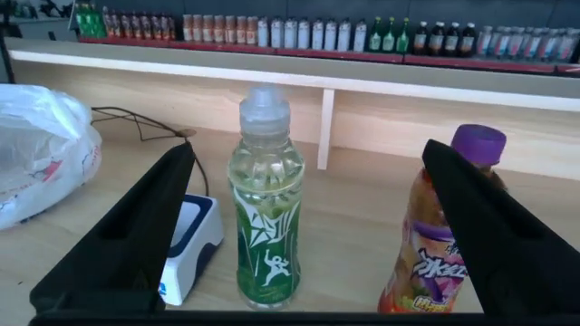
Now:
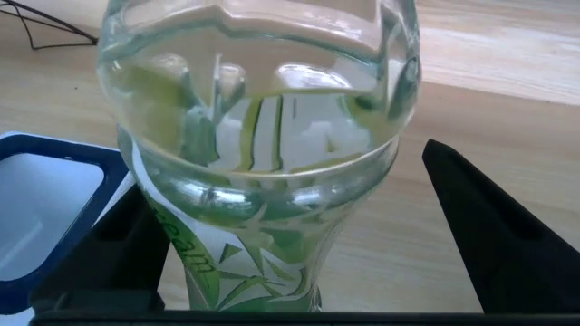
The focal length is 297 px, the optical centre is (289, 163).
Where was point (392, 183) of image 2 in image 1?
[358, 222]
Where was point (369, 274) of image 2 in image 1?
[334, 270]
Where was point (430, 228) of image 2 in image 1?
[377, 248]
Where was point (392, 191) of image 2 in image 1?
[357, 227]
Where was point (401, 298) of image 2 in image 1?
[350, 282]
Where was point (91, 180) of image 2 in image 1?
[194, 210]
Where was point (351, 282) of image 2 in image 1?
[322, 273]
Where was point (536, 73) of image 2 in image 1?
hidden
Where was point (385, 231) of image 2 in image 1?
[348, 248]
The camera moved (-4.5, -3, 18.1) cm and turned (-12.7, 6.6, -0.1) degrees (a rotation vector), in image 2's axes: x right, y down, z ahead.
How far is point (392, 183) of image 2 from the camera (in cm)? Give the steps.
Match in image 1: (358, 222)
Lens distortion: small
Without the rotation = (358, 222) rotated by (12.7, -6.6, 0.1) degrees = (322, 155)
Parallax in x = 322 − 392 = -70 px
Pixels from centre = 322 − 289 = 33 px
Depth = (focal length × move right − pixels from centre × move ahead) ÷ parallax = (297 × (-4.5) − 33 × 18.1) ÷ (-70) = (-1336.5 − 597.3) ÷ (-70) = -1933.8 ÷ (-70) = 27.6 cm
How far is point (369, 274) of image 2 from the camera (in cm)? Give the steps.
Match in image 1: (334, 270)
Lens distortion: small
Without the rotation = (334, 270) rotated by (12.7, -6.6, 0.1) degrees = (298, 199)
Parallax in y = 199 − 274 = -75 px
Pixels from centre = 199 − 163 = 36 px
Depth = (focal length × move down − pixels from centre × move ahead) ÷ parallax = (297 × (-3) − 36 × 18.1) ÷ (-75) = (-891 − 651.6) ÷ (-75) = -1542.6 ÷ (-75) = 20.6 cm
